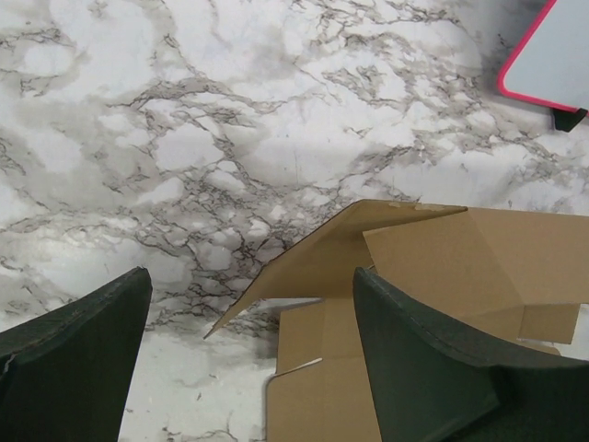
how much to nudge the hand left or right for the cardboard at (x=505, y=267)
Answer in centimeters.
12.4 centimeters right
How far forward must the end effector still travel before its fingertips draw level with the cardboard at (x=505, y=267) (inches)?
about 1.1 inches
